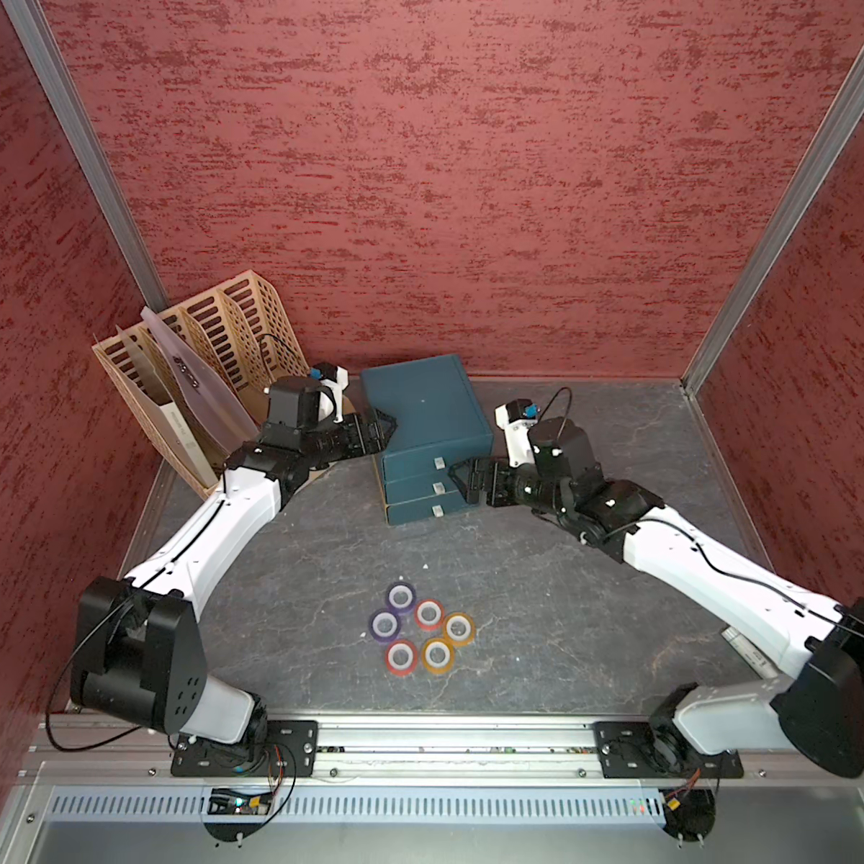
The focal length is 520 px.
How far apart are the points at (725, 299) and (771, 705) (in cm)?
86.0
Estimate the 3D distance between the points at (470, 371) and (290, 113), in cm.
66.2
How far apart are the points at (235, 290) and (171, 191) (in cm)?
20.0
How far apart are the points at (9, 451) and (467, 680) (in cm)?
74.2
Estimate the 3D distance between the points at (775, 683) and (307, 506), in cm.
76.4
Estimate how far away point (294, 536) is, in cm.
97.9
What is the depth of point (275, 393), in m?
0.643
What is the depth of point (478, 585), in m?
0.918
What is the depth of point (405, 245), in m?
1.001
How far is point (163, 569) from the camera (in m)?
0.464
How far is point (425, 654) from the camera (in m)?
0.840
